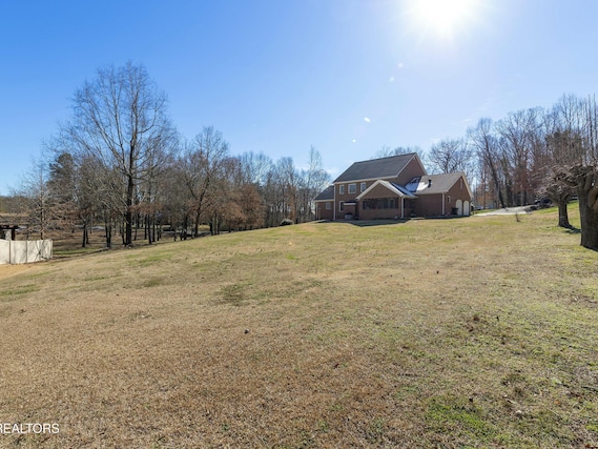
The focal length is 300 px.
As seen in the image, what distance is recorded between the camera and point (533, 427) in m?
2.48

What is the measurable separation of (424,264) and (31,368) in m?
9.07

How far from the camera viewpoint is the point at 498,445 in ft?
7.63

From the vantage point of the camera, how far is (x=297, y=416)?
2746 mm

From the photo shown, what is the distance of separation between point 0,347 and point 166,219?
39.4m

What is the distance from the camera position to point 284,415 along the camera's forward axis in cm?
277

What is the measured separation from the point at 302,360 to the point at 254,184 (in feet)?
152

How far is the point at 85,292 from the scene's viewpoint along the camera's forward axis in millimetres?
8114

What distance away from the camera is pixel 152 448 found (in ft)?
8.09

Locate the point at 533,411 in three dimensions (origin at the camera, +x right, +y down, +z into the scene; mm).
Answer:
(2057, 1643, 2657)

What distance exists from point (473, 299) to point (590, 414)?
3.18 meters

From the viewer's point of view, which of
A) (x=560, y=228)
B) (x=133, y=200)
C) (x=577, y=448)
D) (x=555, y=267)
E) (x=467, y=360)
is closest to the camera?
(x=577, y=448)

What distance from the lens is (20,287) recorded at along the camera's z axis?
946cm

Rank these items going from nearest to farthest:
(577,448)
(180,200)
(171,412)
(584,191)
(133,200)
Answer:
(577,448)
(171,412)
(584,191)
(133,200)
(180,200)

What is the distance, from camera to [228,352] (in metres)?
4.04

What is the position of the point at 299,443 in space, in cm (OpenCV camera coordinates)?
(0, 177, 246)

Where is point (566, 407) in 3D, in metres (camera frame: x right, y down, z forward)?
(2.37, 1.62, 2.68)

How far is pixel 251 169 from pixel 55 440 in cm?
5153

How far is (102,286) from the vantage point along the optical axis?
8841mm

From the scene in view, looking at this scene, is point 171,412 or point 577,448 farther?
point 171,412

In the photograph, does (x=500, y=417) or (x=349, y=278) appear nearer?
(x=500, y=417)

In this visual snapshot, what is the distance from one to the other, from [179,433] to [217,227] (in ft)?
121

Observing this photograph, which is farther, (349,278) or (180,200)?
(180,200)
